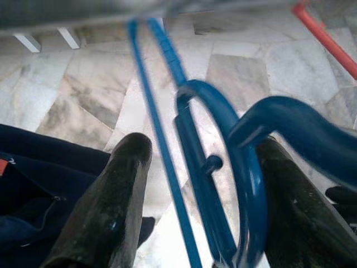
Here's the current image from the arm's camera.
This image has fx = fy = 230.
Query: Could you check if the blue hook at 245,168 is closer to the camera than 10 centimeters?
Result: yes
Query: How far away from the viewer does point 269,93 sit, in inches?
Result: 34.1 inches
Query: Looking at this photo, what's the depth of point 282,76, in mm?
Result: 880 millimeters
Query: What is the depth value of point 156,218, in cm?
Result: 74.6 centimeters
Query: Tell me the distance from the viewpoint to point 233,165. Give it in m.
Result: 0.064 meters
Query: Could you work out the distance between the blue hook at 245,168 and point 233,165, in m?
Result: 0.003 meters
